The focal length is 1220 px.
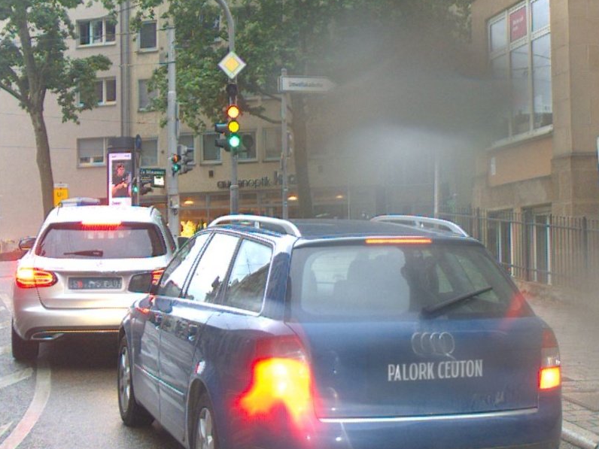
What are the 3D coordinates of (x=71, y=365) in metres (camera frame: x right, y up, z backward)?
(-2.20, -1.30, -11.71)

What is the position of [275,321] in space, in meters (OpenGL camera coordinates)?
(-0.11, -0.43, -5.62)

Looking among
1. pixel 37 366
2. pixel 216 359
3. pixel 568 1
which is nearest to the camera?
pixel 216 359

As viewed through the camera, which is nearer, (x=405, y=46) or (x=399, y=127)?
(x=405, y=46)

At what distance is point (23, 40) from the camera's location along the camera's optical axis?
5279cm

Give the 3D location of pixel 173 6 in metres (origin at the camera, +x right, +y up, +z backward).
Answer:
(-5.69, 9.39, -54.56)

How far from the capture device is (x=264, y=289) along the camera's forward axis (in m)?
6.74

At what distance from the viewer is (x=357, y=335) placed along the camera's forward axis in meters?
5.35

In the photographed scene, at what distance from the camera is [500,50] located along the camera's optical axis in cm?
2078

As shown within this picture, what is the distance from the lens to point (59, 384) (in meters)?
10.7

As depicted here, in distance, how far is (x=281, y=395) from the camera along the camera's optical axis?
17.4ft

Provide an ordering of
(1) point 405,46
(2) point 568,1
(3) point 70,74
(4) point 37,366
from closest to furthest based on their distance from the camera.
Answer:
1. (4) point 37,366
2. (2) point 568,1
3. (1) point 405,46
4. (3) point 70,74

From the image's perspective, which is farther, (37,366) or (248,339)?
(37,366)

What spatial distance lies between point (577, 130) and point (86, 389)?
31.3ft

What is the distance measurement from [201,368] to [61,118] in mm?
59622

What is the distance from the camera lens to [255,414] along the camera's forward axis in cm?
543

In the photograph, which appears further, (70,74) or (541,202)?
(70,74)

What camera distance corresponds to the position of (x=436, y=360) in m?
5.30

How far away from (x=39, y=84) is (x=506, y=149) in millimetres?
35781

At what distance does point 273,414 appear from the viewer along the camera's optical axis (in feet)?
17.6

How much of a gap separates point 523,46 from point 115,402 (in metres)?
12.4

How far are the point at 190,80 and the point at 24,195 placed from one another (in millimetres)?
24679

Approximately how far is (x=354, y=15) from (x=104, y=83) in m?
17.2
